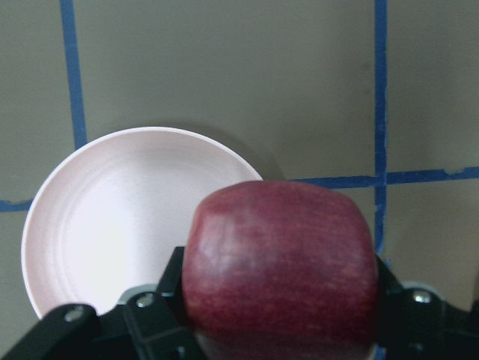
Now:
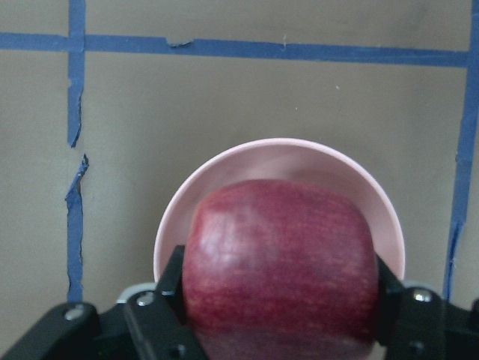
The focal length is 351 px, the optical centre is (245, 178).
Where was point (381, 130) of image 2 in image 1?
out of view
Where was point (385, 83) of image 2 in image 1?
out of view
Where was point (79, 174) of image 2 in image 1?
hidden
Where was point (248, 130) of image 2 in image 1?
out of view
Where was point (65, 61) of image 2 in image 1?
[372, 194]
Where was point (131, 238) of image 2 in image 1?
hidden
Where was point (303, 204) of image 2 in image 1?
moved
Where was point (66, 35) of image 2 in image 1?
[373, 175]
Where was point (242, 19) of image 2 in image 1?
out of view
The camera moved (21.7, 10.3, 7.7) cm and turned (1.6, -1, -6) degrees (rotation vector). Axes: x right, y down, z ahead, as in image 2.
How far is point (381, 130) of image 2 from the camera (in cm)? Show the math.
Match in image 1: out of view, so can't triangulate
Estimated depth ~ 21.7 cm
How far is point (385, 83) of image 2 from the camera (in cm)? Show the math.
Match in image 1: out of view, so can't triangulate
Estimated depth ~ 21.4 cm
